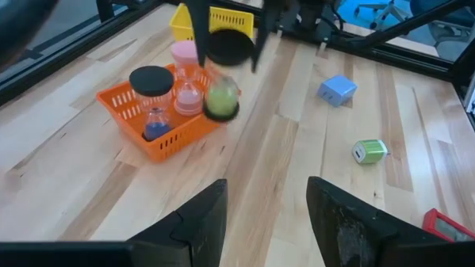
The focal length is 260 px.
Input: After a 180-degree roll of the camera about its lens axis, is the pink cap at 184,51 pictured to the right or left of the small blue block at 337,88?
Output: right
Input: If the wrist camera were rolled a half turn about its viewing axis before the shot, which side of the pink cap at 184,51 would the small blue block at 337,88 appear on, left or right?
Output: left
